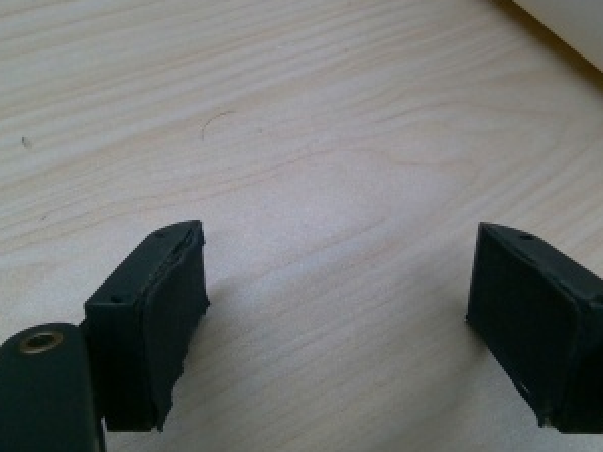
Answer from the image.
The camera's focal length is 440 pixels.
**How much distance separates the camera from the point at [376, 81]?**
5.7 inches

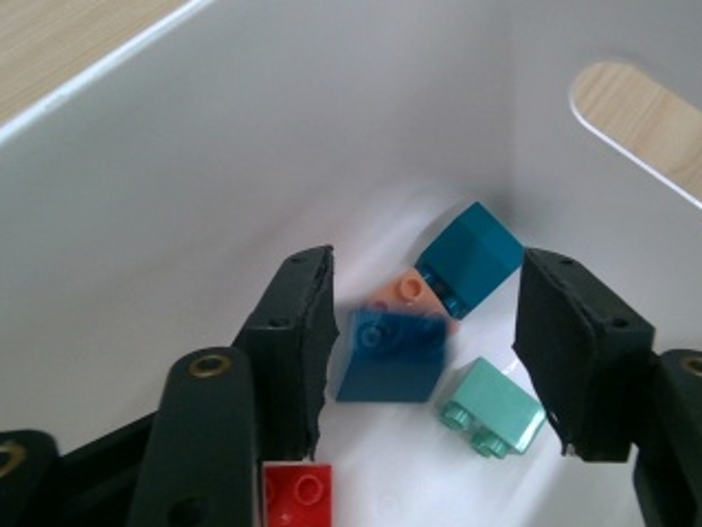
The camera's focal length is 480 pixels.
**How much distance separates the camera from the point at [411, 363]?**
6.9 inches

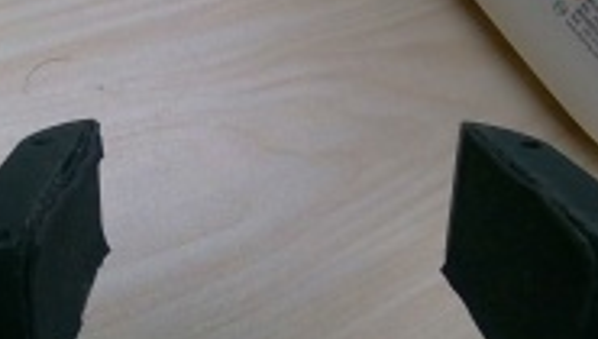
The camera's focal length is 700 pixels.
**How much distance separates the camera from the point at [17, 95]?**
6.2 inches

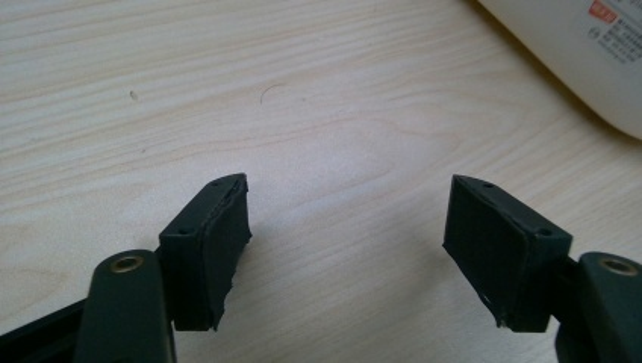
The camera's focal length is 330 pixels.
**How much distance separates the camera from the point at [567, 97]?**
5.7 inches

